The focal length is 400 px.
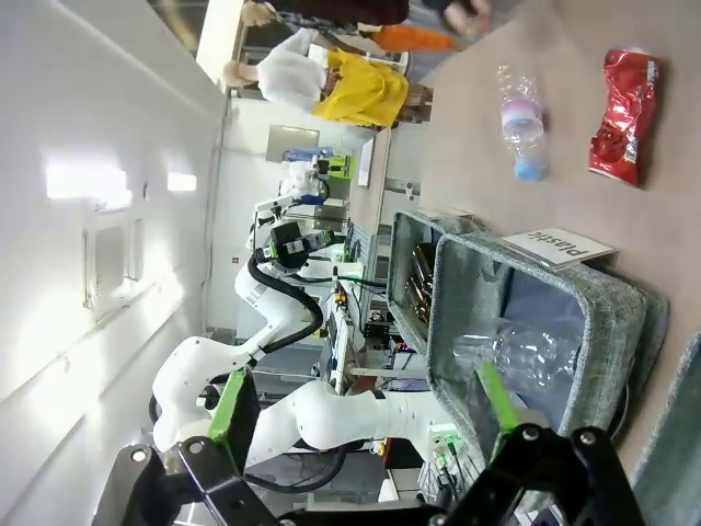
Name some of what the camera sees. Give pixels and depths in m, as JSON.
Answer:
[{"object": "red can", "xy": [625, 114], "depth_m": 0.265}]

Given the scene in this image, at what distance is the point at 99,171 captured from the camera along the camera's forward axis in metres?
2.394

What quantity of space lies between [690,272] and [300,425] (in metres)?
0.772

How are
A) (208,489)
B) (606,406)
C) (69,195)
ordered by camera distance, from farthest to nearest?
1. (69,195)
2. (606,406)
3. (208,489)

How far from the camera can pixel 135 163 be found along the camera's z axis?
2.946 metres

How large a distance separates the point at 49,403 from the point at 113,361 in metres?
0.896

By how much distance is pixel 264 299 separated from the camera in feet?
2.742

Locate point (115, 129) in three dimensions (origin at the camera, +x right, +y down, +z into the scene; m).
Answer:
(-1.799, -1.077, 2.522)

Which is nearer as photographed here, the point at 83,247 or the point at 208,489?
the point at 208,489

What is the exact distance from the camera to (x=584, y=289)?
0.828 feet

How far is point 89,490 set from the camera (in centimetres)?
223.5

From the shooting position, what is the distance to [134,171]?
2.954 m

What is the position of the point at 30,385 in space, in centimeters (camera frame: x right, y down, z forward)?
(-192.6, 68.7, 174.2)

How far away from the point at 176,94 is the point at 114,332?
243.6 cm

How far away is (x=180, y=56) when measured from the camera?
133.90 inches

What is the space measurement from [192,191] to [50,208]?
2678 millimetres

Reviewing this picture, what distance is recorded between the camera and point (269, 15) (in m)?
2.166

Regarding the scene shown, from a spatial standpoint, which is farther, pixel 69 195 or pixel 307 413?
pixel 69 195
